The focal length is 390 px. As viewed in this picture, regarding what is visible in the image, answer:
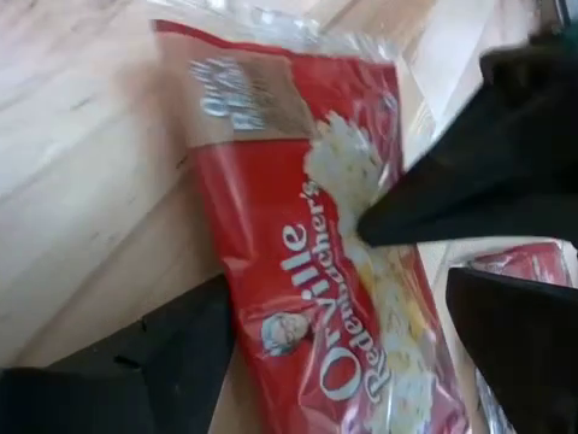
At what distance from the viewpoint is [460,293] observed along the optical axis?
0.313 ft

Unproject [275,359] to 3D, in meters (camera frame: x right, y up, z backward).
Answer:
(-0.003, -0.035, -0.096)

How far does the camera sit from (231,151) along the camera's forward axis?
0.095 metres

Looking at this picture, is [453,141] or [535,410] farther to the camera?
[453,141]

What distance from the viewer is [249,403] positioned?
0.100 metres

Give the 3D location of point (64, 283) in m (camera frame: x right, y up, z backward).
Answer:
(-0.042, -0.013, -0.074)

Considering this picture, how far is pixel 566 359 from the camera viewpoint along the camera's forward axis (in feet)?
0.205

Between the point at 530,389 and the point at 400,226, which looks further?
the point at 400,226

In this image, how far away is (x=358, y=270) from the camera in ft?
0.396

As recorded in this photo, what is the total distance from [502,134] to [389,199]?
0.039 metres

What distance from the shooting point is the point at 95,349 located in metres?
0.064

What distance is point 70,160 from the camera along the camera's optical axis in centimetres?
7.7

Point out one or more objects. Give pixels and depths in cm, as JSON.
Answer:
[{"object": "red popcorn bag", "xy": [313, 241], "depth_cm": 10.8}]

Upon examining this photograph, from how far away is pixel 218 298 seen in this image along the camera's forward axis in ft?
0.286

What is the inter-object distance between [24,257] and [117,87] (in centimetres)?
3.9

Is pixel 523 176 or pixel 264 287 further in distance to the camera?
pixel 523 176

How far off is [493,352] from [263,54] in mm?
92

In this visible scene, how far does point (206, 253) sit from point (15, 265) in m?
0.039
